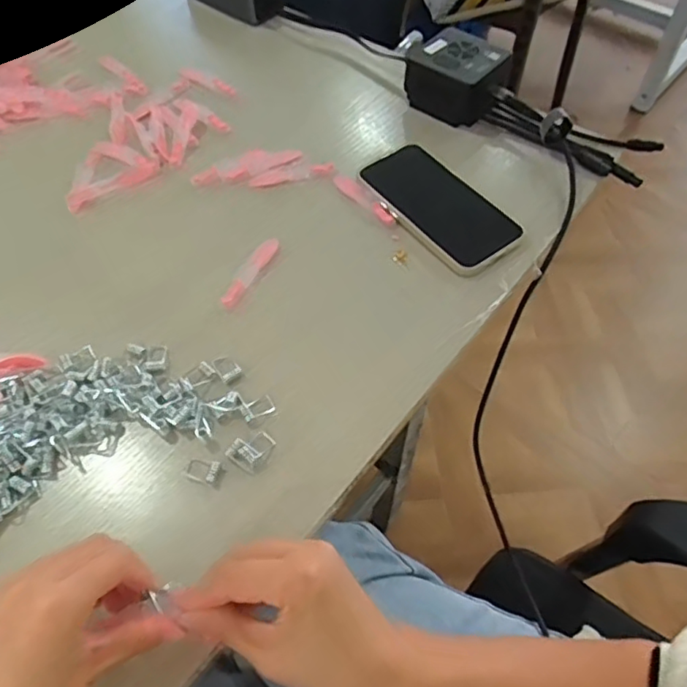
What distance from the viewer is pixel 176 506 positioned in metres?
0.36

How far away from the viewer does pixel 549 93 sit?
170.3cm

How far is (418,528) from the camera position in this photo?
1090 millimetres

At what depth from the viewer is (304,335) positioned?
44.4 cm

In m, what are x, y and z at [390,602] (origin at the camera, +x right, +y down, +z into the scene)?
(0.032, 0.176, 0.393)

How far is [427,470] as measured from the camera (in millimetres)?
1134

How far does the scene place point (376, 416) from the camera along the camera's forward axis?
0.40 metres

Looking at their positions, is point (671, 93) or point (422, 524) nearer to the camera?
point (422, 524)

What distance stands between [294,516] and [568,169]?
1.223 ft

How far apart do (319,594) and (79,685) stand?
11.9cm

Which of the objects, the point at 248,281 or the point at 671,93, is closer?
the point at 248,281

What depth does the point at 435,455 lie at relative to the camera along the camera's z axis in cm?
114.3

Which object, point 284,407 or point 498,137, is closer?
point 284,407

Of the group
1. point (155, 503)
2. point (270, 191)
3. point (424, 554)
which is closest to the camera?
point (155, 503)

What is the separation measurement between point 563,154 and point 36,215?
1.525 ft

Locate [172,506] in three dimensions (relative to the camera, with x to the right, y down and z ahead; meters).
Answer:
(-0.107, 0.102, 0.363)

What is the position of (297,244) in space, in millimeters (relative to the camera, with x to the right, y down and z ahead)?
(-39, -82, 482)

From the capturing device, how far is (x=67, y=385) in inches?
15.77

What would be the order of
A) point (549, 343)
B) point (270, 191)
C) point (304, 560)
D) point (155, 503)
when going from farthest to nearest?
point (549, 343) > point (270, 191) > point (155, 503) > point (304, 560)

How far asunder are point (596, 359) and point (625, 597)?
478 millimetres

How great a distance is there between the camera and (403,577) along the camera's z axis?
419 mm

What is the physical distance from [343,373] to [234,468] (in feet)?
0.35

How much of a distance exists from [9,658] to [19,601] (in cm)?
2.3
